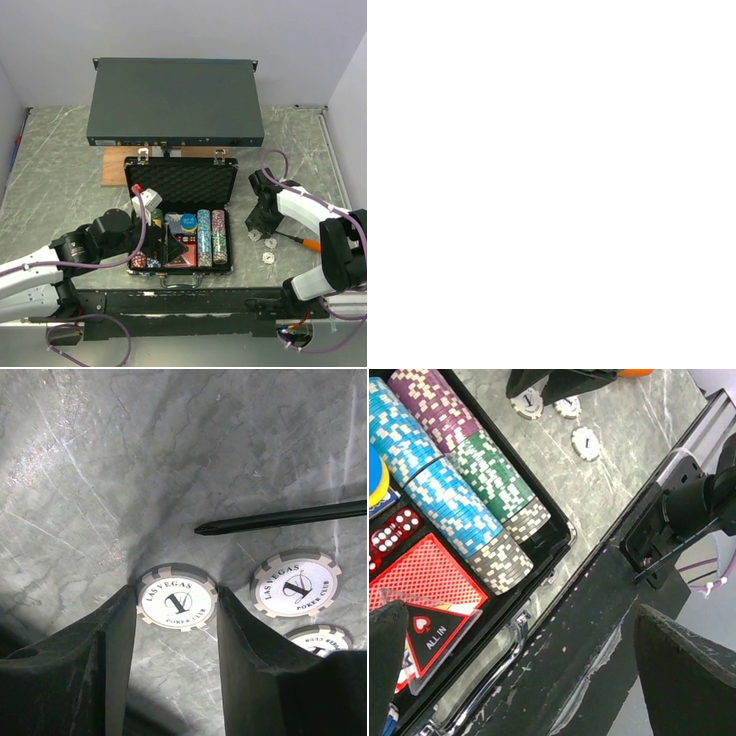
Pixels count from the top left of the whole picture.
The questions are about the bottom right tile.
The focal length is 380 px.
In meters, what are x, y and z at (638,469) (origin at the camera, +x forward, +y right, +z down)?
(0.472, 0.104, -0.100)

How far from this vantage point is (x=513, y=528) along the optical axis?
30.7 centimetres

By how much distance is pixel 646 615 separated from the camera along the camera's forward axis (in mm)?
134

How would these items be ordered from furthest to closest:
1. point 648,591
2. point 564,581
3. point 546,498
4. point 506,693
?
1. point 648,591
2. point 564,581
3. point 546,498
4. point 506,693

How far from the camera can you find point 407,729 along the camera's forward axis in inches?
9.13

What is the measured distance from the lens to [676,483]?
1.610 feet

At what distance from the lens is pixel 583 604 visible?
376mm

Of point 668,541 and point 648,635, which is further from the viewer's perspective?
point 668,541

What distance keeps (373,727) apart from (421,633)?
0.447 ft

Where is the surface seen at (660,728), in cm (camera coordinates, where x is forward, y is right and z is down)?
(11.6, 3.3, 5.4)

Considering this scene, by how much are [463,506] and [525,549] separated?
6.4cm

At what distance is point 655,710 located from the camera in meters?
0.12

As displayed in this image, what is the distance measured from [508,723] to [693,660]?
24.9cm

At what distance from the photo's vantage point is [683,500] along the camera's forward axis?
1.425 feet

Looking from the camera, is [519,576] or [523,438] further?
[523,438]

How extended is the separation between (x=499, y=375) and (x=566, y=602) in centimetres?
23.2

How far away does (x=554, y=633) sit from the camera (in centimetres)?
35.0
